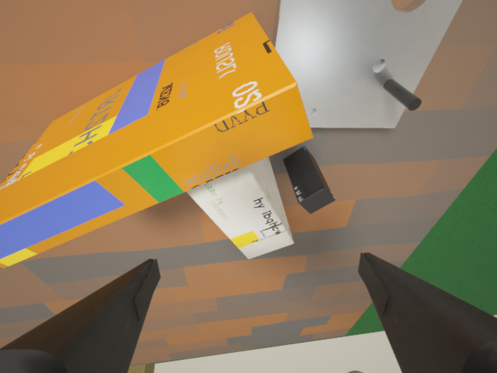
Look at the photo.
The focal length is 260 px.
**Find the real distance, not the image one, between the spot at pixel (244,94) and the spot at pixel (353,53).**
128 mm.

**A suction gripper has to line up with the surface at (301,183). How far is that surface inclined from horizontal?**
90 deg.

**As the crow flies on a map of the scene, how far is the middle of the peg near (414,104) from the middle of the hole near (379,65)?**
20 mm.

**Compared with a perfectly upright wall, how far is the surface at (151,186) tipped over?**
90 deg.

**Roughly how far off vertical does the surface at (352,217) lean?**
90 deg.

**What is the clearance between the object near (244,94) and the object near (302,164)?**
93 mm.

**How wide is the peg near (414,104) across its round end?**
9 mm.

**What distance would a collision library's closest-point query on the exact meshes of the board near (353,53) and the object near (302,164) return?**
24 mm.

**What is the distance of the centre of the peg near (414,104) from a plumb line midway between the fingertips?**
122 mm.

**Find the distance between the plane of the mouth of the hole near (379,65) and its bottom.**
5 mm.

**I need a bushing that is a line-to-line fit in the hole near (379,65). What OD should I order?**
9 mm.

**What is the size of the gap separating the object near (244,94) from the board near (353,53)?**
4 mm.

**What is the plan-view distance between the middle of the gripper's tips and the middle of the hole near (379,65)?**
112 mm.

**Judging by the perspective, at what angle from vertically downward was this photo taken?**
44 deg.

